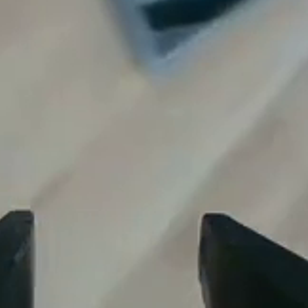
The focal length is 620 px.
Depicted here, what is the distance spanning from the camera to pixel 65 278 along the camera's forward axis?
0.209 m

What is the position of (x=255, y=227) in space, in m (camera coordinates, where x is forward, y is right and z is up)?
(0.276, 0.042, -0.031)

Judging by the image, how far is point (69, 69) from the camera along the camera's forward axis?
0.677 ft

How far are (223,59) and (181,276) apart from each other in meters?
0.089

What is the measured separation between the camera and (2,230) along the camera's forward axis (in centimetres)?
9.4

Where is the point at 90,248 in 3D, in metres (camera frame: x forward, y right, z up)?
(0.216, -0.023, -0.033)

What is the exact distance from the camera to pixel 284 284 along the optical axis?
0.081 m

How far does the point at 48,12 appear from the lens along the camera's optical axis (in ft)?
0.653

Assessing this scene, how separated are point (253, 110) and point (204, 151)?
34 millimetres

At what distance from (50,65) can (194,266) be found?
0.338 ft

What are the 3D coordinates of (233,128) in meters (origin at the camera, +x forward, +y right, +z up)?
(0.264, 0.032, 0.011)

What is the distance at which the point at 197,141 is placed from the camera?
0.250 m

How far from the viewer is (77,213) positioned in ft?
0.693

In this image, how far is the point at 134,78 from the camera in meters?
0.226

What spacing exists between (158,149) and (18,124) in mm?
62

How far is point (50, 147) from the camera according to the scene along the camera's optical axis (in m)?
0.202
